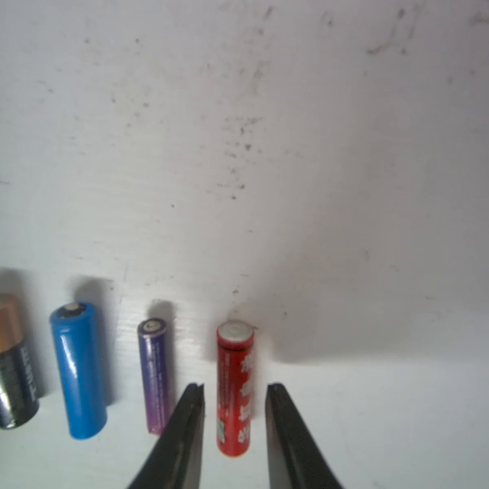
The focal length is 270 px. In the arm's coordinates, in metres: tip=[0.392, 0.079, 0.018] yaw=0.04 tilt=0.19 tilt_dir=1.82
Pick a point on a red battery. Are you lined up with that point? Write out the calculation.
Red battery: at (234, 360)
Spot straight below the gripper: (229, 396)
Offset right in the picture ≈ 0.002 m
Offset up in the picture ≈ 0.015 m
Picture right, in the arm's axes = (cos(yaw), sin(yaw)) = (cos(0.04), sin(0.04)) = (0.999, 0.040)
Picture up, in the arm's axes = (-sin(yaw), cos(yaw)) = (-0.040, 0.999)
Move = offset right × picture right + offset up × picture up = 0.002 × (0.999, 0.040) + 0.015 × (-0.040, 0.999) = (0.001, 0.015) m
Target = tip + move = (0.392, 0.079) + (0.001, 0.015) = (0.393, 0.094) m
Distance to move = √(0.001² + 0.015²) = 0.015 m
Lined up (within 0.02 m)? 0.015 < 0.02, so yes
